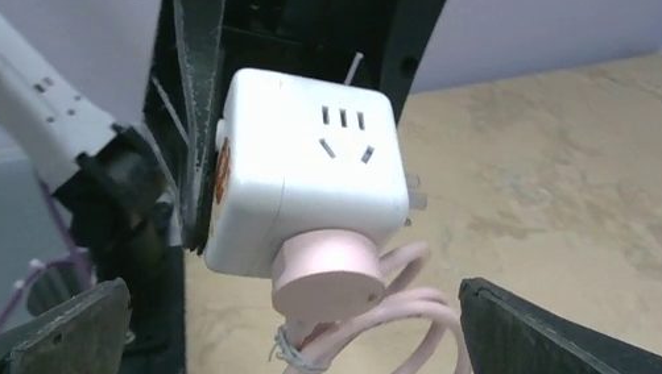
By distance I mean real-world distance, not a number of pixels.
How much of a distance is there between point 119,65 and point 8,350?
0.70 meters

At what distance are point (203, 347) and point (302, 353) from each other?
0.30m

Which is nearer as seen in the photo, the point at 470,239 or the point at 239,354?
the point at 239,354

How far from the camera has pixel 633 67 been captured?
82.4 centimetres

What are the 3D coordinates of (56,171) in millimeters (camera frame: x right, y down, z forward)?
(-222, -12, 449)

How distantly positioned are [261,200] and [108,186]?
319 mm

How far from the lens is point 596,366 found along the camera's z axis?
84 mm

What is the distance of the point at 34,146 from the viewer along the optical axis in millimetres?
444

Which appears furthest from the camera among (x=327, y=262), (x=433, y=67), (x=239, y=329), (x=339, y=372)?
(x=433, y=67)

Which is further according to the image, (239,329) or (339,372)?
(239,329)

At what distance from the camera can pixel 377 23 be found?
0.780 ft

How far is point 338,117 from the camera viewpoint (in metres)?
0.19

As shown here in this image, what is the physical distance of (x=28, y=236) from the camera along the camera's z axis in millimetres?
609

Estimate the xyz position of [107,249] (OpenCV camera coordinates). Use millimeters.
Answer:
(-192, 54, 482)

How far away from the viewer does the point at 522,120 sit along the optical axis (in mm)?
734

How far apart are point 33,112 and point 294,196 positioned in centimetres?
34.7

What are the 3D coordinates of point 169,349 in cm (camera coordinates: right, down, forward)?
(-13.8, 13.8, 48.3)

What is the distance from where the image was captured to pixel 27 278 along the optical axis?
1.792 feet

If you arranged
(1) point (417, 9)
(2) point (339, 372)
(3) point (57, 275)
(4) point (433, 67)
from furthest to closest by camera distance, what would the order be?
(4) point (433, 67) → (3) point (57, 275) → (2) point (339, 372) → (1) point (417, 9)

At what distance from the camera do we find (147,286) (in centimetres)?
53.0

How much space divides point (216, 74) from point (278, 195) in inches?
2.40

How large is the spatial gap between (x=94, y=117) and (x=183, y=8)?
297mm

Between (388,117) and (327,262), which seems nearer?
(327,262)
